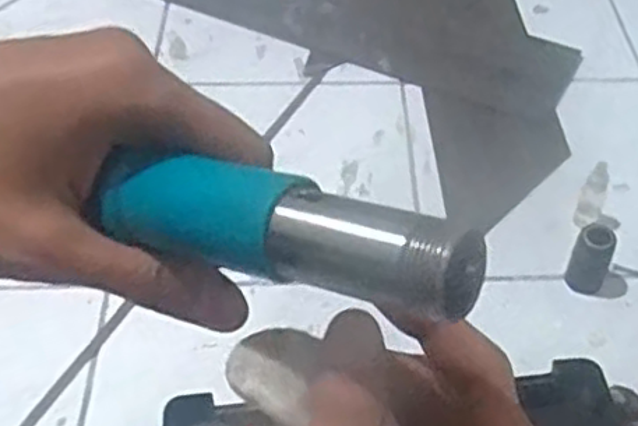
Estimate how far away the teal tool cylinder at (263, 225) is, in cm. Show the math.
Edge pixels: (95, 184), (484, 275)
True span ≈ 11.0 cm
Span in pixels = √((484 - 95)² + (275 - 184)²) = 400 px
Focal length ≈ 820 px
Depth = focal length × true span / span in pixels = 820 × 11.0 / 400 = 22.6 cm
